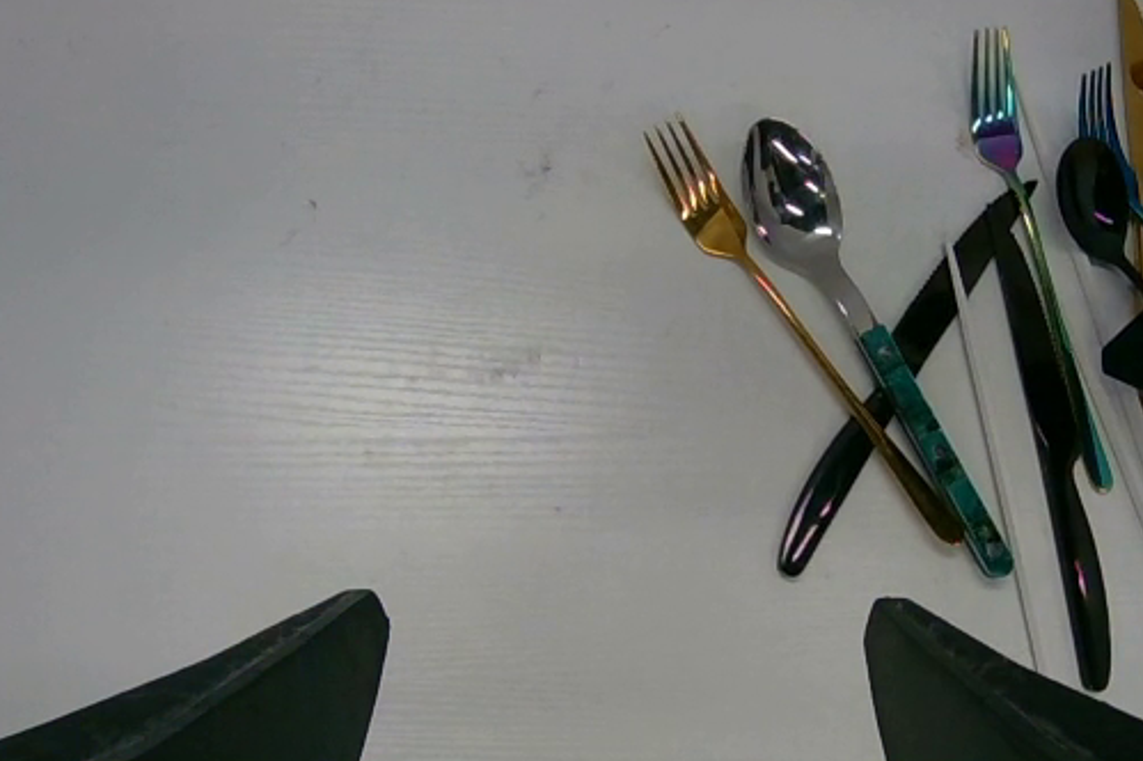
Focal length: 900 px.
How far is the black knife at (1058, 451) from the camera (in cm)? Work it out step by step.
Actual size ≈ 19.6 cm
Edge pixels: (1013, 239), (1107, 683)
Size in pixels = √((1107 - 1013)² + (683 - 239)²) = 454 px
Distance from the camera = focal length · actual size / size in pixels = 900 · 19.6 / 454 = 38.9 cm
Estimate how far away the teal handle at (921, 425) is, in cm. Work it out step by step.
Actual size ≈ 11.3 cm
Edge pixels: (870, 331), (1004, 577)
Size in pixels = √((1004 - 870)² + (577 - 331)²) = 280 px
Distance from the camera = focal length · actual size / size in pixels = 900 · 11.3 / 280 = 36.3 cm
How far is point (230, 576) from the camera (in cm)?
33.0
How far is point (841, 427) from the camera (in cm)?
37.2
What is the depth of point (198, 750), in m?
0.091
